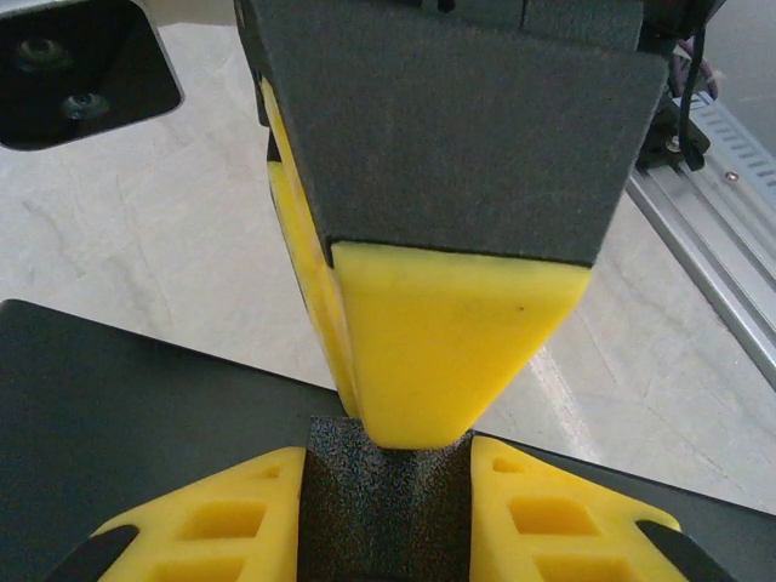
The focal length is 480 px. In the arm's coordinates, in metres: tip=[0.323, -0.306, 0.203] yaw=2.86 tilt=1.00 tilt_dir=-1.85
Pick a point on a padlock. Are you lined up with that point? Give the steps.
Padlock: at (388, 529)
Where the gripper would land if it went straight down: (385, 472)
Gap right in the picture ~ 0.000 m
Gap up in the picture ~ -0.010 m
Picture right, in the arm's axes = (cos(yaw), sin(yaw)) = (cos(2.86), sin(2.86)) = (-0.961, 0.278)
Picture up, in the arm's axes = (-sin(yaw), cos(yaw)) = (-0.278, -0.961)
Move = gap right * picture right + gap up * picture up = 0.000 * (-0.961, 0.278) + (-0.010) * (-0.278, -0.961) = (0.003, 0.010) m
New position = tip + move = (0.323, -0.306) + (0.003, 0.010) = (0.326, -0.296) m
Distance to move = sqrt(0.003**2 + 0.010**2) = 0.010 m
Lined up (within 0.02 m)? 0.010 < 0.02, so yes
